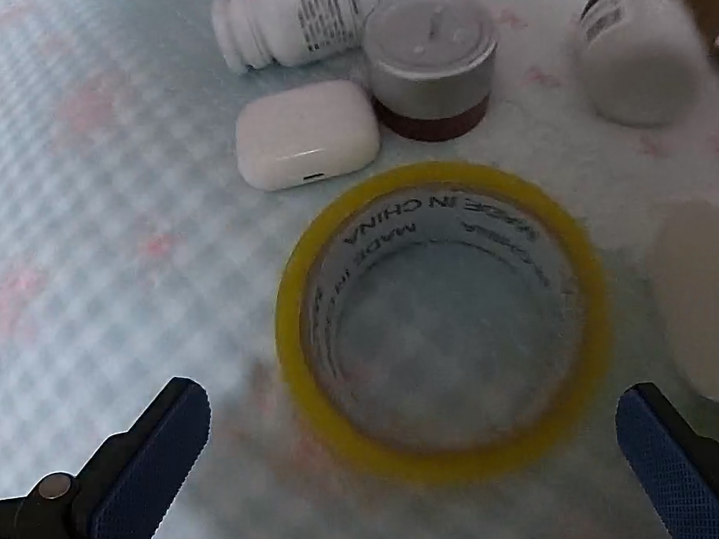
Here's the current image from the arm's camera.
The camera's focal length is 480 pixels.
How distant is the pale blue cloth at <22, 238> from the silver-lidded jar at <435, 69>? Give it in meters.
approx 0.214 m
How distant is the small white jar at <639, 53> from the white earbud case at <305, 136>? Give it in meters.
approx 0.136 m
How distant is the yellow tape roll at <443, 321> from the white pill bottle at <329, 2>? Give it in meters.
approx 0.136 m
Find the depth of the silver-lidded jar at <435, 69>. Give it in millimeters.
It's 167 mm away.
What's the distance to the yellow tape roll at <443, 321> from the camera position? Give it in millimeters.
I'd estimate 165 mm.
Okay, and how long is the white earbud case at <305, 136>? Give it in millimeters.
around 58 mm
